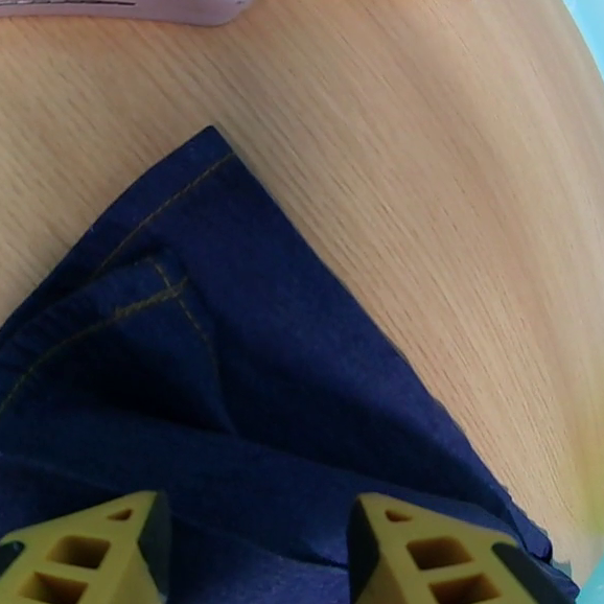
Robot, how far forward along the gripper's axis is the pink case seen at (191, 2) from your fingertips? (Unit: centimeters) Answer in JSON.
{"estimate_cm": 9.9}
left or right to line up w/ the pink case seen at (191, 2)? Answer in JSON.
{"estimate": "left"}
